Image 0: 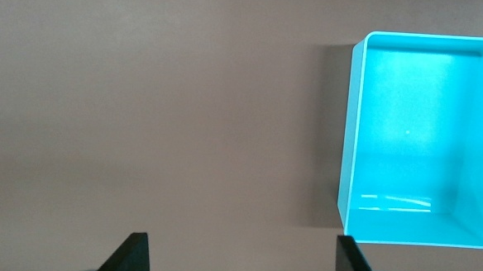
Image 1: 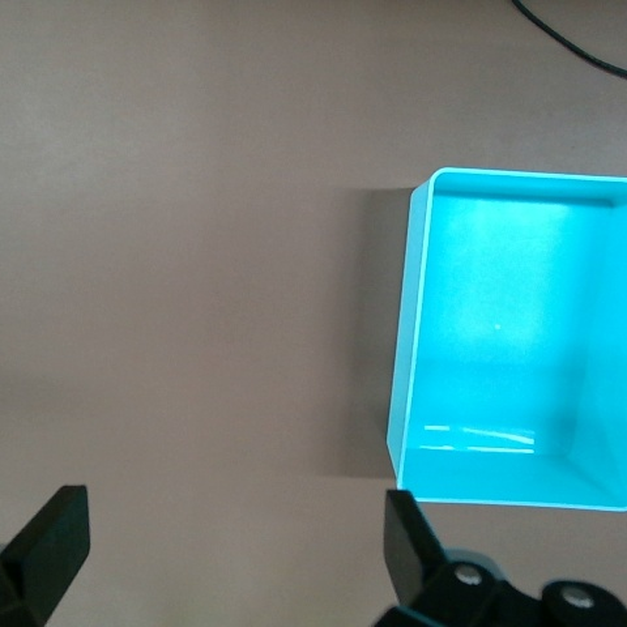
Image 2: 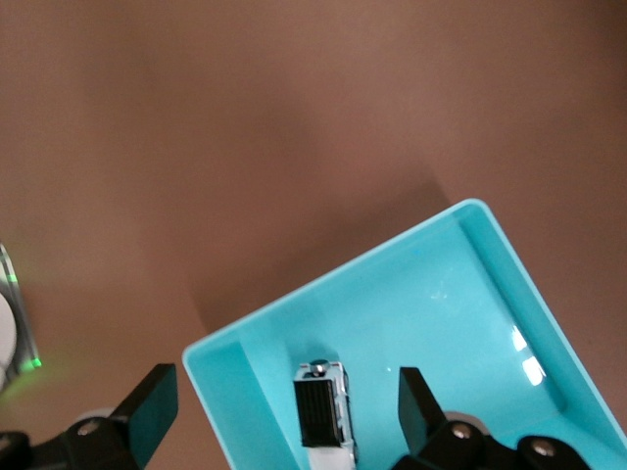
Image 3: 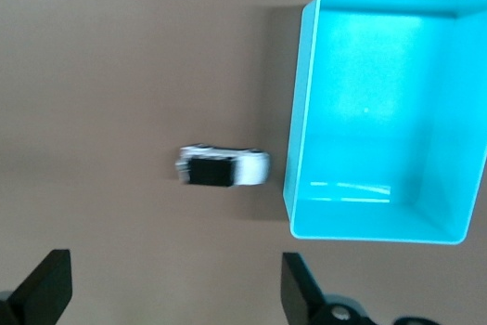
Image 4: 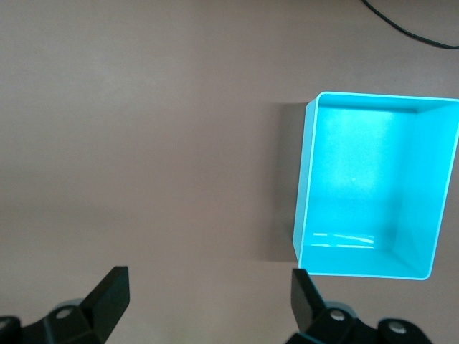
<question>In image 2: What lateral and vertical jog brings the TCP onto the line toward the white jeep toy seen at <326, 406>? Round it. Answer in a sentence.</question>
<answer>Shift it 2 cm to the right and 14 cm down.</answer>
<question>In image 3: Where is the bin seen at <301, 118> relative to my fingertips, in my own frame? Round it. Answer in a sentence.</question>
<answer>The move is 14 cm to the right, 4 cm up and 30 cm forward.</answer>
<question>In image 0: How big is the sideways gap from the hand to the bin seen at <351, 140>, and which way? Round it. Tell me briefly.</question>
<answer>Just about 15 cm to the right.</answer>
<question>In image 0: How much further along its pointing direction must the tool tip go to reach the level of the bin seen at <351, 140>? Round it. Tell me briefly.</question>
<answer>34 cm forward.</answer>
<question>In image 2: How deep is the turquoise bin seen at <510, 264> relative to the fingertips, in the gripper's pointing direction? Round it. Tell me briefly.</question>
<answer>The turquoise bin seen at <510, 264>: 15 cm.</answer>
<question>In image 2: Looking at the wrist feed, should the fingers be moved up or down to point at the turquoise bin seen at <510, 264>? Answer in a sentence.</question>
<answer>The answer is up.</answer>
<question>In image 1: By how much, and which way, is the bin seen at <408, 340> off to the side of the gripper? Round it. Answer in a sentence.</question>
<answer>My estimate is 15 cm to the right.</answer>
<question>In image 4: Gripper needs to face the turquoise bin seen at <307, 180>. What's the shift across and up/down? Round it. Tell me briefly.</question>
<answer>Roughly 14 cm to the right and 1 cm up.</answer>
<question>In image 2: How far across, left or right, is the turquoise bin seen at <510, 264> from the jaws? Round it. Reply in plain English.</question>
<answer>Roughly 17 cm to the right for the turquoise bin seen at <510, 264>.</answer>
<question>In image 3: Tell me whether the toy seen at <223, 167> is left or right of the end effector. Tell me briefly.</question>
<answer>Right, I think.</answer>
